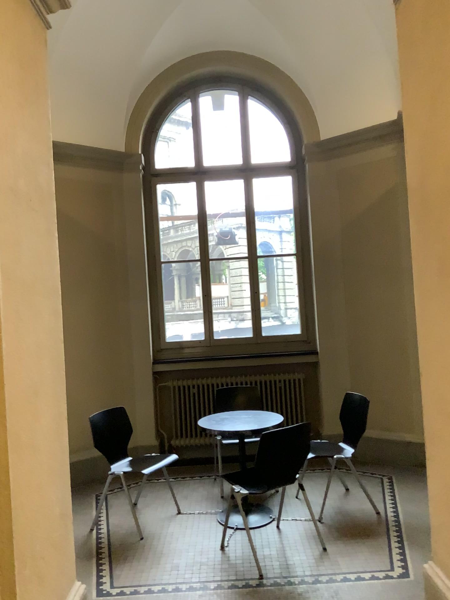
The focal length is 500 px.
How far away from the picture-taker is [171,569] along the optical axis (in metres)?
2.98

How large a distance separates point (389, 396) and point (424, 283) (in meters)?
2.80

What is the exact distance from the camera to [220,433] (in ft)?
11.8

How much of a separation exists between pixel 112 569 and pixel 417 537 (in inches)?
76.5

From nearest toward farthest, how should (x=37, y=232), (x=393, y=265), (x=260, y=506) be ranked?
(x=37, y=232) < (x=260, y=506) < (x=393, y=265)

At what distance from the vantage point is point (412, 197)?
2352mm

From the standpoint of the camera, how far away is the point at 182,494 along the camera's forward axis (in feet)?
13.6

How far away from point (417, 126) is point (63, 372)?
2.08m

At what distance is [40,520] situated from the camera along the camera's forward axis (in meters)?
2.02

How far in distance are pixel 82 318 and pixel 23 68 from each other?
9.84ft

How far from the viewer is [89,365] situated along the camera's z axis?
4859 millimetres

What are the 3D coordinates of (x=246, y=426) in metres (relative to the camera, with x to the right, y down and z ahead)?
(0.15, 0.93, 3.61)

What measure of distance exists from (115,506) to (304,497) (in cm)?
151

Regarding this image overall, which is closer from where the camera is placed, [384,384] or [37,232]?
[37,232]

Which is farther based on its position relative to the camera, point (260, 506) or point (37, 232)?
point (260, 506)

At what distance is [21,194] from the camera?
2010 mm

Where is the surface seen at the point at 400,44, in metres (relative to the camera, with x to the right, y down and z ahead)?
(0.82, -1.19, 2.35)

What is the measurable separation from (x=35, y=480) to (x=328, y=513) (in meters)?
2.37

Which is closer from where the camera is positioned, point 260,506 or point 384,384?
point 260,506

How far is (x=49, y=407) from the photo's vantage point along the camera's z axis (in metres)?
2.21

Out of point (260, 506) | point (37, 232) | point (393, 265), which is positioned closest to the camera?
point (37, 232)

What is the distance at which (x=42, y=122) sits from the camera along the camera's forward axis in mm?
2342

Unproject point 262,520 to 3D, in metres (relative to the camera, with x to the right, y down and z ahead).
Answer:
(0.26, 1.57, 3.53)
